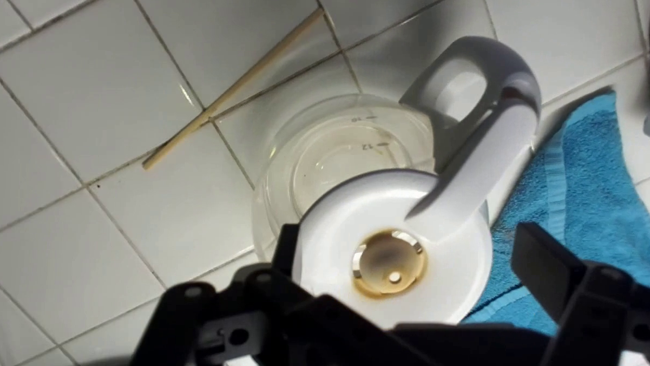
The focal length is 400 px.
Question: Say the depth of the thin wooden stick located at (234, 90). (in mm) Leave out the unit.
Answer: 295

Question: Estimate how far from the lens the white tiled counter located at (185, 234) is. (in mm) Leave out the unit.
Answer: 332

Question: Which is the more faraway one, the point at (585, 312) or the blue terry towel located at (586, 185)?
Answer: blue terry towel located at (586, 185)

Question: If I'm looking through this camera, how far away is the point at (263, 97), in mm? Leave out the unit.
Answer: 300

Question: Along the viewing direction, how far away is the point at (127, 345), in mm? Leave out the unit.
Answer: 364

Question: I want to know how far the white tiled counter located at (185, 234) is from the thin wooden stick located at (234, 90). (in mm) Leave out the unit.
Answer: 127

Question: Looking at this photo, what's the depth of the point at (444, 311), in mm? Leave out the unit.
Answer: 206

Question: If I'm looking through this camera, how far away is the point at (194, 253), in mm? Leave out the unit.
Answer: 339

